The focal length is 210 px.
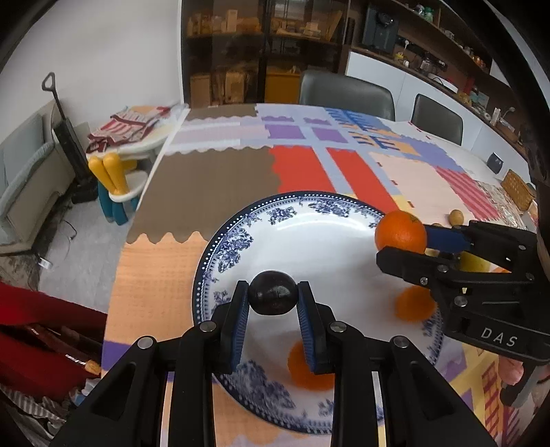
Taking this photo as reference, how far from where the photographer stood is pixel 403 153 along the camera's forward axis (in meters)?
0.371

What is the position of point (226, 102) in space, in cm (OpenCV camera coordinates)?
(-27.2, -76.7, 104.4)

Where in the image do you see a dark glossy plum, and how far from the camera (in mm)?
[273,297], 109 mm

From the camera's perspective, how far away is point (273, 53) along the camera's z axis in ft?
2.849

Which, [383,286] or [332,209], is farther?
[332,209]

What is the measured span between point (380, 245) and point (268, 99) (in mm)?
1132

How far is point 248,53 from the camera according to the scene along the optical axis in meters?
0.843

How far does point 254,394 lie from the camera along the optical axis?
100 millimetres

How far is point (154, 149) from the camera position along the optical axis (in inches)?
33.53

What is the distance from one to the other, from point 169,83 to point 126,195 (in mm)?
801

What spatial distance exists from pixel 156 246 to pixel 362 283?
18.6 centimetres

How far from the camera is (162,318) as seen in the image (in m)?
0.135

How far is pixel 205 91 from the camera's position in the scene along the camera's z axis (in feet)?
3.086

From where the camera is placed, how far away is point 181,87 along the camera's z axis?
2.722 ft

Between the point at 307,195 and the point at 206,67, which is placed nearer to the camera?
the point at 307,195

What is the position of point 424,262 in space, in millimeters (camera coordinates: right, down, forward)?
(83, 16, 94)

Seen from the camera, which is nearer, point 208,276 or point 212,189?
point 208,276

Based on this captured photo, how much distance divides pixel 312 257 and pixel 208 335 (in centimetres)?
12.3
